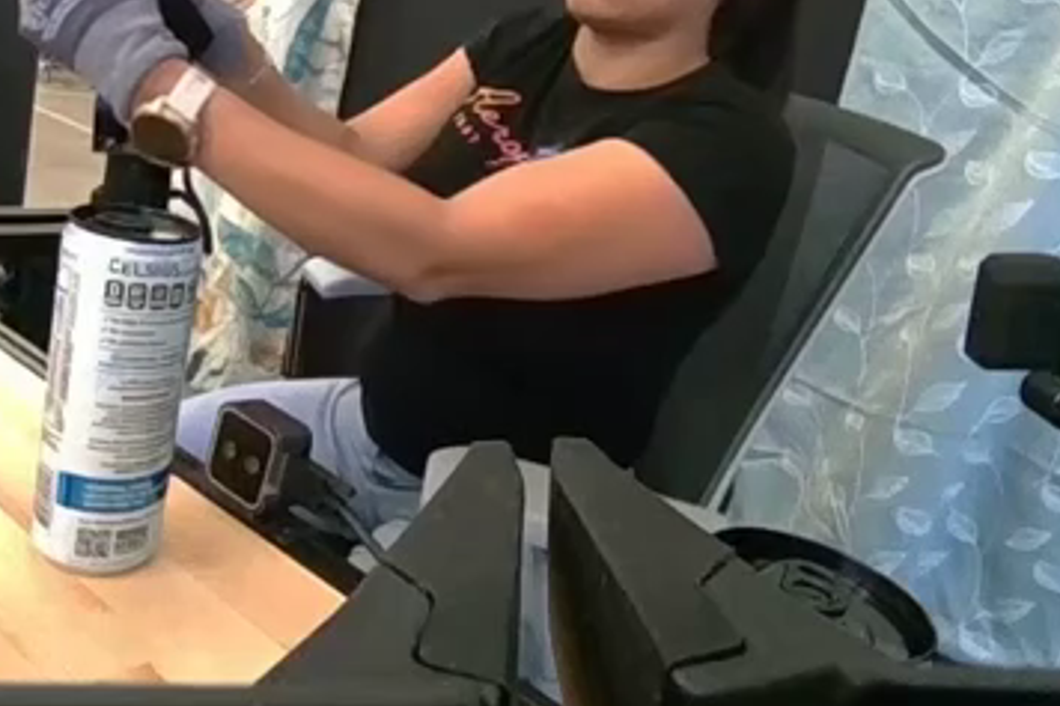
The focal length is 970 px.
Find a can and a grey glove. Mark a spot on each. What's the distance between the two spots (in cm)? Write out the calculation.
Can: at (129, 245), depth ~ 39.3 cm
Grey glove: at (90, 7), depth ~ 45.1 cm
Offset across the image ~ 12.3 cm
Depth offset = 45.1 - 39.3 = 5.8 cm
Straight-line distance = sqrt(offset across the image**2 + depth offset**2) = sqrt(12.3**2 + 5.8**2) = 13.6 cm
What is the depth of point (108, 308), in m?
0.398
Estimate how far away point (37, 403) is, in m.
0.572
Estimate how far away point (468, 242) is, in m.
0.609
